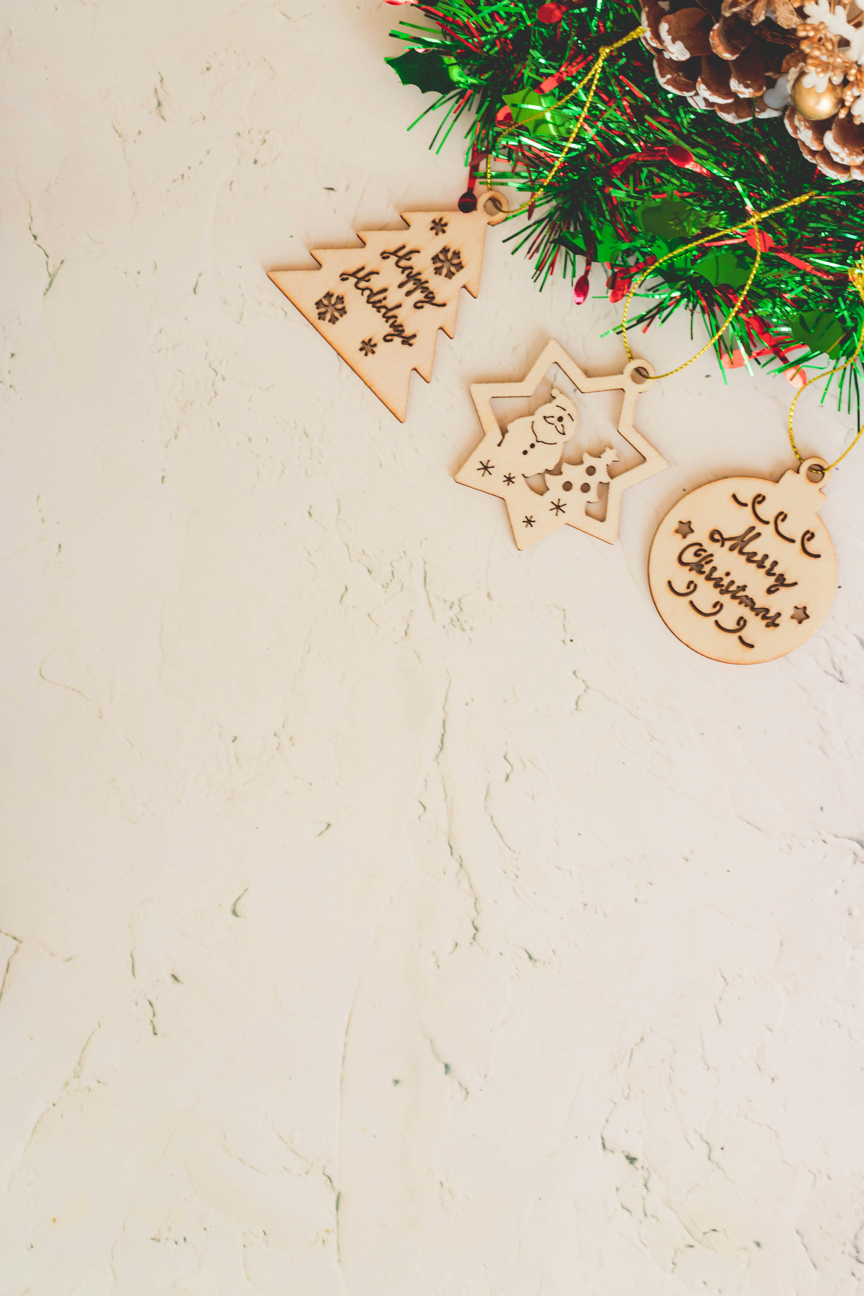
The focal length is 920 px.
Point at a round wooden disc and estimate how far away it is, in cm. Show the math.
Location: (746, 565)
Edge pixels: (687, 643), (821, 462)
Apparent size = √((821 − 687)² + (643 − 462)²) = 225 px
Actual size ≈ 6.5 cm
Depth = focal length × actual size / apparent size = 920 × 6.5 / 225 = 26.6 cm
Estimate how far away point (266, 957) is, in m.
0.275
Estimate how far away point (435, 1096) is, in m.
0.279
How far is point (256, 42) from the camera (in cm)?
24.6
